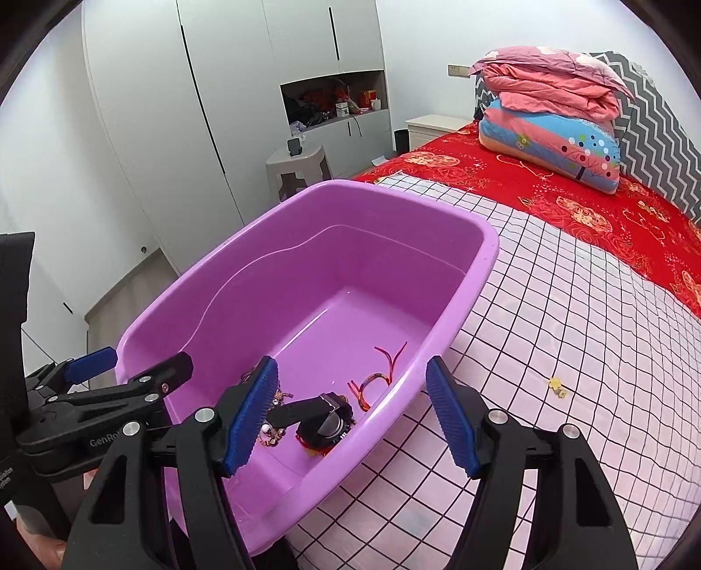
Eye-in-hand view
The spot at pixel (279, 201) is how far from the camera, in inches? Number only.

55.2

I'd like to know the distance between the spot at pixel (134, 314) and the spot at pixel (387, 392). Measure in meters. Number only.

1.818

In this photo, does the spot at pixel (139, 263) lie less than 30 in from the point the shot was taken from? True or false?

false

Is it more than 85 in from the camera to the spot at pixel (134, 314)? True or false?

false

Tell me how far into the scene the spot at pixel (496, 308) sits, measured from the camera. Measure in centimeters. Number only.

39.2

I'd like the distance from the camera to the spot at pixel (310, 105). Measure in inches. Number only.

65.7

